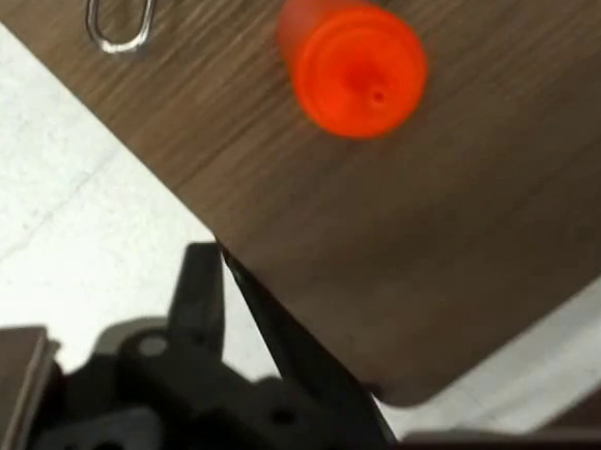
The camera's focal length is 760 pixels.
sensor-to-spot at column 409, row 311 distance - 33.3 cm
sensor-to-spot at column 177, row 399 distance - 10.3 cm
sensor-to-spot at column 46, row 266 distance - 106.7 cm
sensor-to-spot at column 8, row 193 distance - 102.7 cm
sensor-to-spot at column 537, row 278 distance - 32.8 cm
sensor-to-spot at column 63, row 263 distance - 106.7 cm
